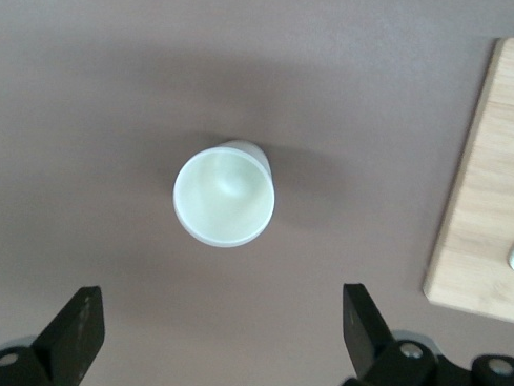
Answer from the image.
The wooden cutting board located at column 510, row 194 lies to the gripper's right.
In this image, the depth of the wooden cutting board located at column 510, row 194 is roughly 34 cm.
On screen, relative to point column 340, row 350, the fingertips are higher.
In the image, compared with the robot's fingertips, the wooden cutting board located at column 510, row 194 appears higher.
